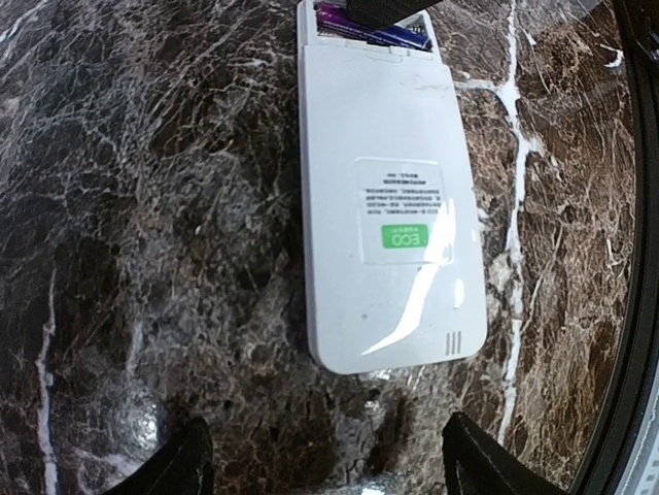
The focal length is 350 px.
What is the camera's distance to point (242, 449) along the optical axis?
0.319ft

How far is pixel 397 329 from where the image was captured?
0.09 meters

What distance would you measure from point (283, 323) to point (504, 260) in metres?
0.09

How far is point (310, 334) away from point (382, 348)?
2.0cm

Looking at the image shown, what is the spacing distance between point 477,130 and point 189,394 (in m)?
0.14

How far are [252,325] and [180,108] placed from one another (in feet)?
0.25

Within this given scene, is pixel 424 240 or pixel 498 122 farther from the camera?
pixel 498 122

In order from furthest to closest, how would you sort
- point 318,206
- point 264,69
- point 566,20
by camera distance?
point 566,20 > point 264,69 > point 318,206

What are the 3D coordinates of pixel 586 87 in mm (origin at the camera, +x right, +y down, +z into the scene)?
(162, -98, 157)

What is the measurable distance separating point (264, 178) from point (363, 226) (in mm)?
37

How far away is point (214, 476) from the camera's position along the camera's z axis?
0.308ft

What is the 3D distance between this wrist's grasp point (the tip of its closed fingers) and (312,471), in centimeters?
2.1

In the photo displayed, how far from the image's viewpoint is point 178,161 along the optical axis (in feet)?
0.35

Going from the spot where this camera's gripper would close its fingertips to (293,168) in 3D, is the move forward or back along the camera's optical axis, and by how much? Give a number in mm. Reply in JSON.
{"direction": "forward", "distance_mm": 21}

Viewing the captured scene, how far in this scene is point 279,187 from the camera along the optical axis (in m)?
0.11

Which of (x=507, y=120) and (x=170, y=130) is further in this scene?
(x=507, y=120)

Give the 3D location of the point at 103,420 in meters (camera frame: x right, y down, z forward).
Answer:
(-0.070, 0.055, 0.089)

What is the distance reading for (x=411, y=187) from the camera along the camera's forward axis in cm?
10.1

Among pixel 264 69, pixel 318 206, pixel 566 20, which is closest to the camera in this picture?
pixel 318 206

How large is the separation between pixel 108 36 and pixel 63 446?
15.3 cm

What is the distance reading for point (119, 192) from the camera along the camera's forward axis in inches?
3.97

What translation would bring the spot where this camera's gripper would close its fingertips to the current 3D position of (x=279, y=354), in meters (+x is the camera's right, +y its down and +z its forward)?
(-0.015, -0.022, 0.012)

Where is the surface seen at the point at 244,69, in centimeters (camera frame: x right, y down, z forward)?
(-2.8, -6.5, 11.5)

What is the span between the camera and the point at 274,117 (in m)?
0.11

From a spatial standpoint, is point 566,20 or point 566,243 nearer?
point 566,243

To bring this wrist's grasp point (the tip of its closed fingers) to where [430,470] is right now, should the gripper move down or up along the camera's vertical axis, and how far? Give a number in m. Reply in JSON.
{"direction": "down", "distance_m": 0.027}

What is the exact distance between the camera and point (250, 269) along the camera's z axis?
106 mm
